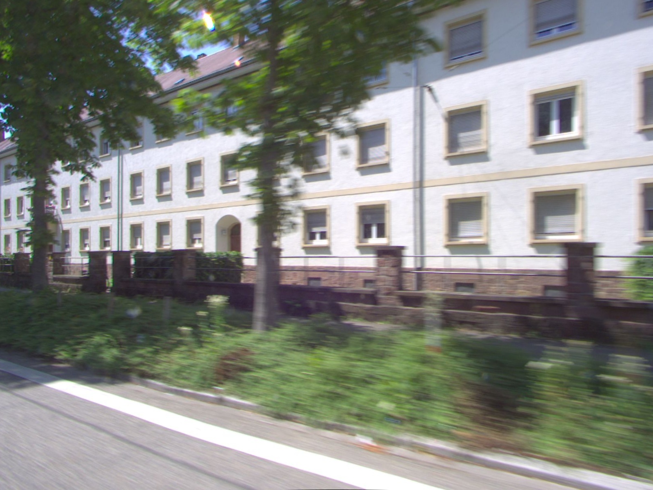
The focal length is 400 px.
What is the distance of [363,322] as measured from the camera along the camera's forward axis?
8712 mm

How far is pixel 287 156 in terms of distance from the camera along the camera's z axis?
16.9 feet

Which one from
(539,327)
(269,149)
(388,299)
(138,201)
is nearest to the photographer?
(269,149)

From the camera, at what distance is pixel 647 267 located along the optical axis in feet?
22.2

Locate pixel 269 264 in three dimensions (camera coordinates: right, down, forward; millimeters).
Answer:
(-740, 242, 5256)

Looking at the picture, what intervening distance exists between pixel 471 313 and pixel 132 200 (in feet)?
76.3

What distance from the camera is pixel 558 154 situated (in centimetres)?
1211

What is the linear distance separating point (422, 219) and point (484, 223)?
2.17m

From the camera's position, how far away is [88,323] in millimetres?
6507

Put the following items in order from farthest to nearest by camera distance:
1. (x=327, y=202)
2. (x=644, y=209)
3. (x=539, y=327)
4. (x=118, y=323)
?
(x=327, y=202)
(x=644, y=209)
(x=539, y=327)
(x=118, y=323)

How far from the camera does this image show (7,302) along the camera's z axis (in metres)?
8.38

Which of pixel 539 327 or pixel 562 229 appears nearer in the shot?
pixel 539 327

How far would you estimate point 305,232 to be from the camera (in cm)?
1761

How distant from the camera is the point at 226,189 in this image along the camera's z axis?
20.4 meters

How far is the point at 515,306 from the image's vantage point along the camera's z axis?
7146mm

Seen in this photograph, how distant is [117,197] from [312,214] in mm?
15572

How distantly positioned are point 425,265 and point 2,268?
22.0m

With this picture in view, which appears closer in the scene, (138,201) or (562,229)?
(562,229)

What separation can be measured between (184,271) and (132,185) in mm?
15385

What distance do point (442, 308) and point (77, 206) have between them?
96.7 feet

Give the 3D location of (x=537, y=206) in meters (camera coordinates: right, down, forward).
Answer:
(6.66, -1.18, 12.54)

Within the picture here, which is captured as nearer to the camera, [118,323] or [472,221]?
[118,323]

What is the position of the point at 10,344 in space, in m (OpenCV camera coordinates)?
(-5.62, 1.70, 7.24)
